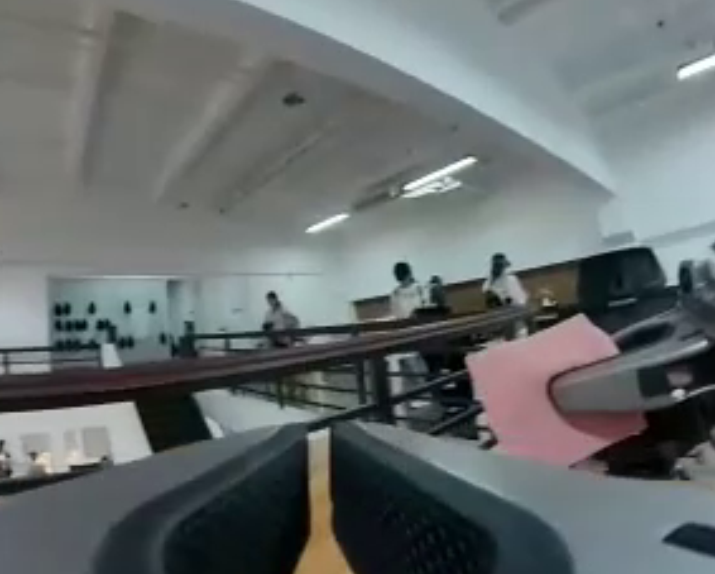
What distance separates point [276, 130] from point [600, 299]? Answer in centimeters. Roughly 368.6 centimeters.
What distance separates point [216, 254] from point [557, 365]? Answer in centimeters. Roughly 573.5 centimeters.
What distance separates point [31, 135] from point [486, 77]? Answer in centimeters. Roughly 455.7 centimeters.
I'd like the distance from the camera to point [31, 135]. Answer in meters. It's roughly 3.123 meters from the lens.
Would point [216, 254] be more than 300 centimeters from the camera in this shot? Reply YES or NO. YES
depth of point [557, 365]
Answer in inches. Maybe 9.8 inches.
